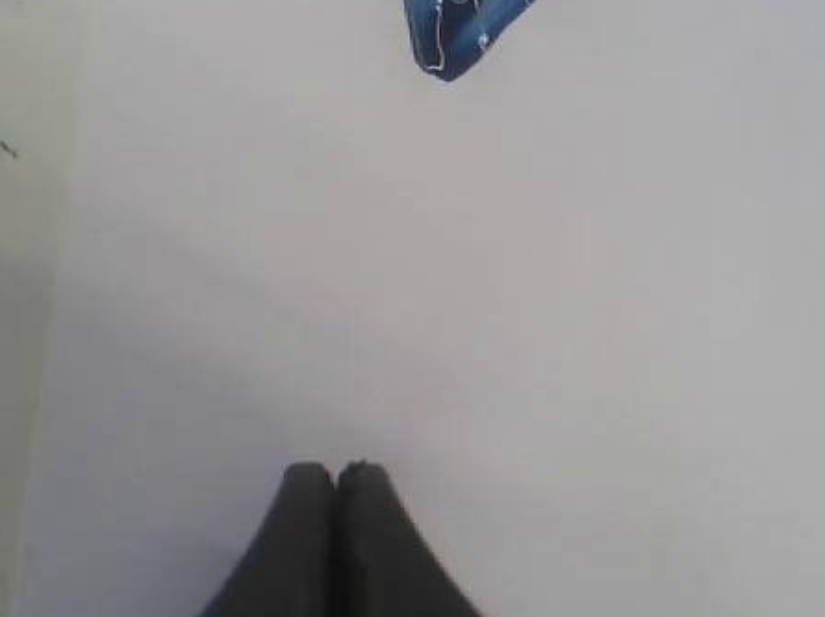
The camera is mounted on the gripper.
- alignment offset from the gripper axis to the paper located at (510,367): Right by 30 mm / up by 6 mm
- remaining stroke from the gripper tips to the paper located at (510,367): 39 mm
